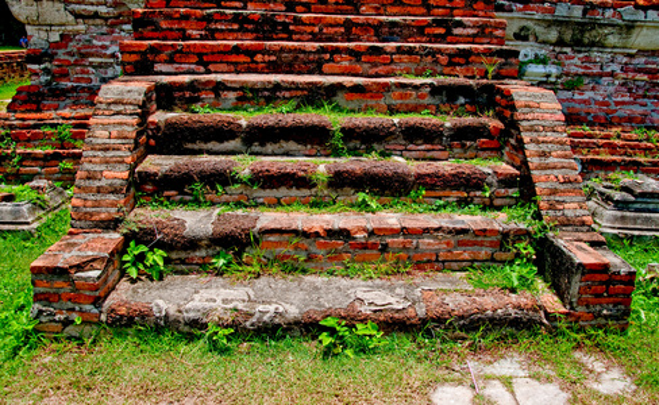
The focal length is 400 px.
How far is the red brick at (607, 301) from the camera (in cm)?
256.1
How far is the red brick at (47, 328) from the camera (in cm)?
247.1
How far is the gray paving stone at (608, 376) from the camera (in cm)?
230.3
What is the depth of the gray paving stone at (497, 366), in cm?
236.0
